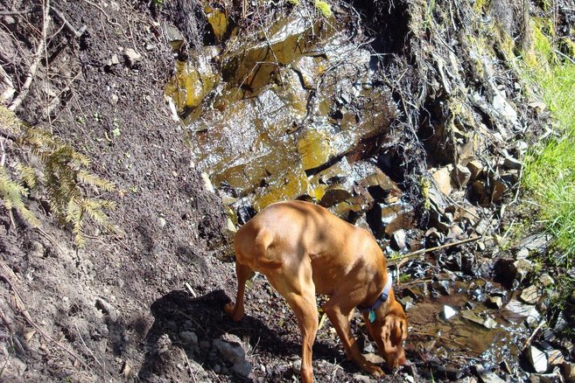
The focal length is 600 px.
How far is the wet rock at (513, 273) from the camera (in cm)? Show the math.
Edge pixels: (493, 269), (532, 269)
Actual size ≈ 32.3 cm
Size in the image = 532 - 493 = 39 px
Distance from the camera = focal length * actual size / size in the image = 600 * 32.3 / 39 = 496.9 cm
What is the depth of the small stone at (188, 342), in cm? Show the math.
Edge pixels: (192, 331), (192, 350)
Actual size ≈ 10.5 cm
Size in the image = 350 - 331 = 19 px
Distance from the camera = focal length * actual size / size in the image = 600 * 10.5 / 19 = 331.6 cm
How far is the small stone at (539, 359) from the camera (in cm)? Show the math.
Edge pixels: (532, 345), (543, 373)
Actual size ≈ 21.3 cm
Size in the image = sqrt((543 - 532)^2 + (373 - 345)^2) = 30 px
Distance from the camera = focal length * actual size / size in the image = 600 * 21.3 / 30 = 426.0 cm
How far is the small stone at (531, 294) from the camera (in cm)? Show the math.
Edge pixels: (519, 295), (540, 295)
Actual size ≈ 17.2 cm
Size in the image = 540 - 519 = 21 px
Distance from the camera = focal length * actual size / size in the image = 600 * 17.2 / 21 = 491.4 cm
